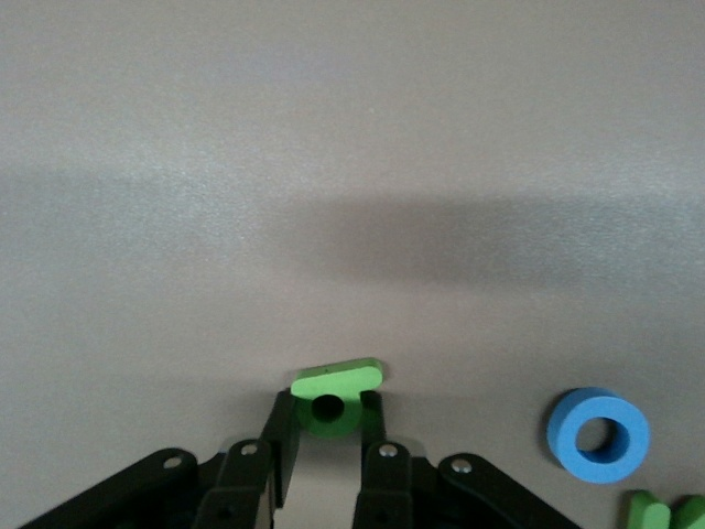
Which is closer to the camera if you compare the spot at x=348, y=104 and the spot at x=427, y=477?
the spot at x=427, y=477

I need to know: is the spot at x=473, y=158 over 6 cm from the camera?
yes

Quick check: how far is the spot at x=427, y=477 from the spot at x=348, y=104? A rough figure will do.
12 cm

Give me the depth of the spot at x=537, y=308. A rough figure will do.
15 cm

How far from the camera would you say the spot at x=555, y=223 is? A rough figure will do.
15 cm

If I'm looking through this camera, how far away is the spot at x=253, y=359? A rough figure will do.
16 cm

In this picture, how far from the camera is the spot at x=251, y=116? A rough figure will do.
15 cm

